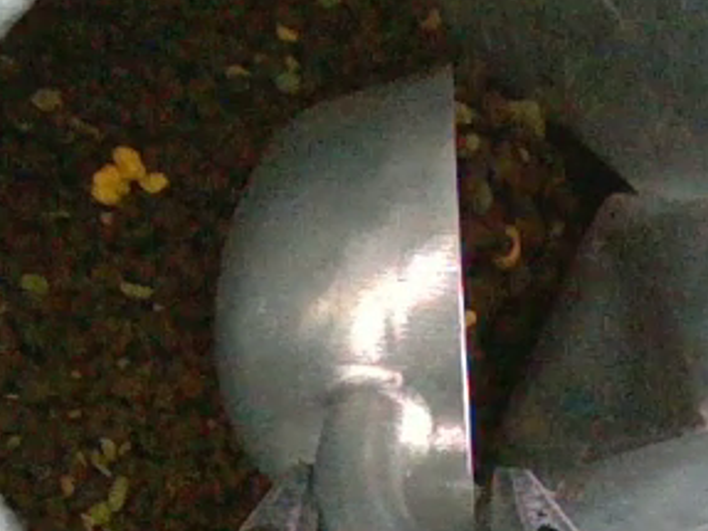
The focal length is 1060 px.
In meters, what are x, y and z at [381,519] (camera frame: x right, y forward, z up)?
(0.003, 0.120, -0.029)

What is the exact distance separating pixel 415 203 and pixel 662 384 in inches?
4.00

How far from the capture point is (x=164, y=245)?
0.990 feet

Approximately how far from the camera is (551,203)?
288 millimetres

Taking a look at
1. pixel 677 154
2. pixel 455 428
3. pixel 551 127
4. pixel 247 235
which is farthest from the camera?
pixel 551 127

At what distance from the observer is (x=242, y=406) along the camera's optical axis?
163 mm

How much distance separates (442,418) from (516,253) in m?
0.145

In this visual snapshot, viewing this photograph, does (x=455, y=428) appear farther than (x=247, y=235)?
No

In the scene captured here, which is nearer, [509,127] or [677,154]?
[677,154]

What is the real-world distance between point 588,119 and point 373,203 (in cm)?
12.4

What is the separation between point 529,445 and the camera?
0.267 metres

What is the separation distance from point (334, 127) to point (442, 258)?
3.4cm

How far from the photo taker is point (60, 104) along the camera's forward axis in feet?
0.984

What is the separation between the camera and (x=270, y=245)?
0.164 m

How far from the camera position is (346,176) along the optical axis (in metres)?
0.164

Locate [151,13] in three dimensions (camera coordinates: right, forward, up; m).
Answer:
(-0.055, 0.303, 0.069)

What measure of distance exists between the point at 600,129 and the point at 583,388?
2.54 inches

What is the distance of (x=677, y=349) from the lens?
22.9 centimetres

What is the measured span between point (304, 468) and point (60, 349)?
0.550 feet

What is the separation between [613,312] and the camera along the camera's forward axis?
0.837 ft

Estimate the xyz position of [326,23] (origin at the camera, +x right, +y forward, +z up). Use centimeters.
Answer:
(-0.7, 30.9, 6.8)

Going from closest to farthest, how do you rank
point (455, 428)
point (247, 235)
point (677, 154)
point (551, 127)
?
1. point (455, 428)
2. point (247, 235)
3. point (677, 154)
4. point (551, 127)

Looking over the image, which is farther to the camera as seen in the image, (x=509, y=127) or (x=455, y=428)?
(x=509, y=127)
